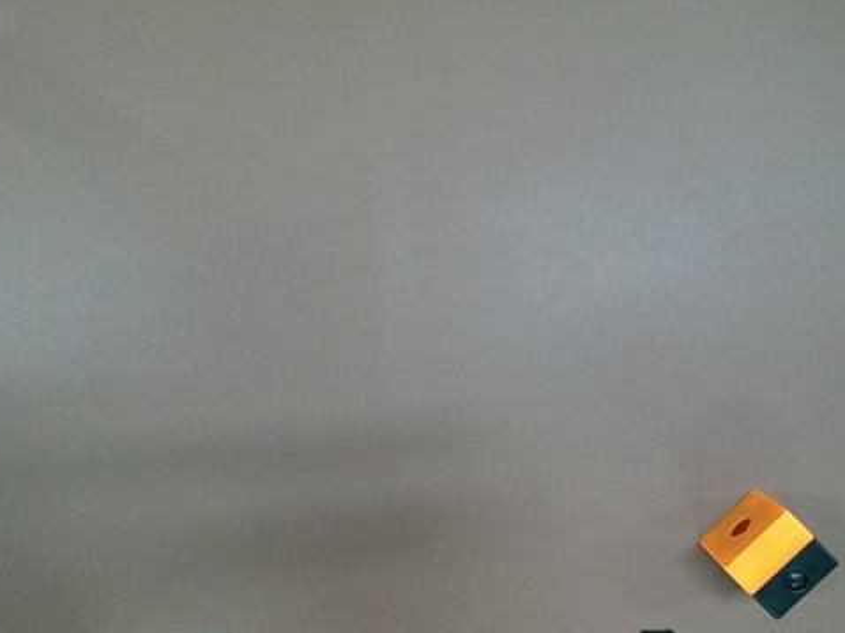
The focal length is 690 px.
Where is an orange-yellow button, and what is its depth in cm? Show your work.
Position in the image: (761, 534)
Endpoints: (726, 570), (787, 509)
Span in pixels = √((787 - 726)² + (570 - 509)²) = 86 px
Actual span ≈ 7.0 cm
Distance = focal length × actual span / span in pixels = 690 × 7.0 / 86 = 56.2 cm
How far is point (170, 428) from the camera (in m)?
0.633
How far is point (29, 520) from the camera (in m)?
0.645
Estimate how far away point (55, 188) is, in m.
0.613
